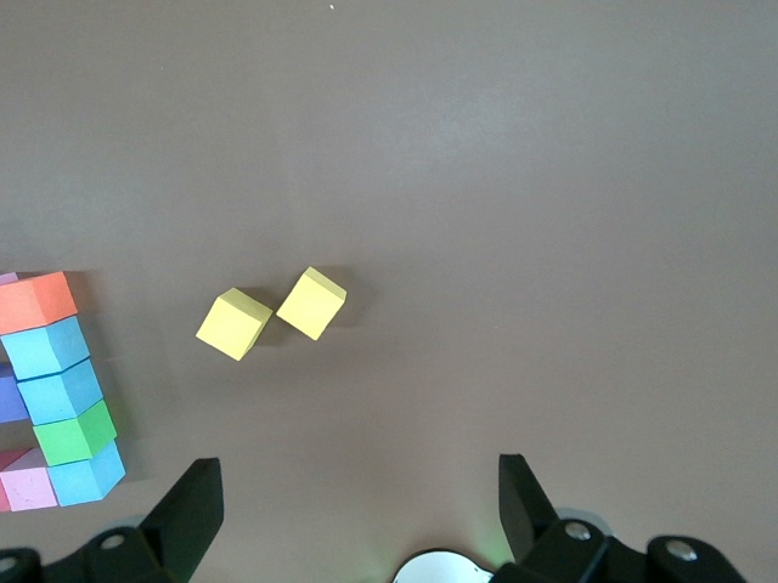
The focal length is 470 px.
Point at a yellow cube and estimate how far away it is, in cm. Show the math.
Position in the image: (314, 300)
Edge pixels: (293, 290), (332, 317)
Size in the image = sqrt((332 - 293)^2 + (317 - 290)^2) = 47 px
Physical size ≈ 5.7 cm
Distance from the camera = focal length * physical size / size in the image = 470 * 5.7 / 47 = 57.0 cm
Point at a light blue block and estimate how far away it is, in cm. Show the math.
Position in the image: (79, 482)
Edge pixels: (82, 461), (98, 499)
Size in the image = sqrt((98 - 82)^2 + (499 - 461)^2) = 41 px
Physical size ≈ 5.8 cm
Distance from the camera = focal length * physical size / size in the image = 470 * 5.8 / 41 = 66.5 cm
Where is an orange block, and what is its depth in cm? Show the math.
Position in the image: (33, 303)
Edge pixels: (28, 278), (39, 325)
Size in the image = sqrt((39 - 28)^2 + (325 - 278)^2) = 48 px
Physical size ≈ 6.0 cm
Distance from the camera = focal length * physical size / size in the image = 470 * 6.0 / 48 = 58.8 cm
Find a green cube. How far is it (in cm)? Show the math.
Position in the image: (71, 440)
Edge pixels: (70, 419), (86, 458)
Size in the image = sqrt((86 - 70)^2 + (458 - 419)^2) = 42 px
Physical size ≈ 5.8 cm
Distance from the camera = focal length * physical size / size in the image = 470 * 5.8 / 42 = 64.9 cm
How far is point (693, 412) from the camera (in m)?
0.673
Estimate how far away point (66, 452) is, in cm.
61.8
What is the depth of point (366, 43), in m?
0.568
